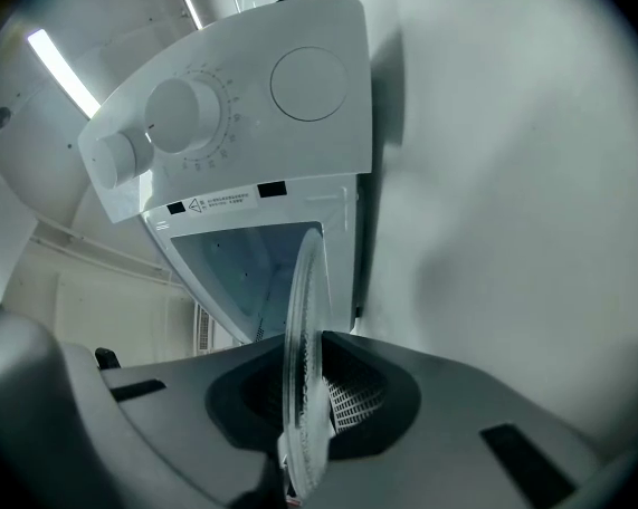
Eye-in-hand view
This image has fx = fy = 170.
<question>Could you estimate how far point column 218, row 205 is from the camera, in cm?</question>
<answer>It's about 13.4 centimeters away.</answer>
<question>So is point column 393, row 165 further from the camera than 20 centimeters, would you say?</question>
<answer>no</answer>
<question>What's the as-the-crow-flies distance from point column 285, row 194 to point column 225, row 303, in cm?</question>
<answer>About 22.9 centimeters, straight-line.</answer>
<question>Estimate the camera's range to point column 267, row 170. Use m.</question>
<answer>Estimated at 0.085 meters.</answer>
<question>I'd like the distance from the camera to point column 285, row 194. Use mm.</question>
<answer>Depth: 129 millimeters.</answer>
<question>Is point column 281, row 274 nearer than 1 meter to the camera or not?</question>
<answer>yes</answer>
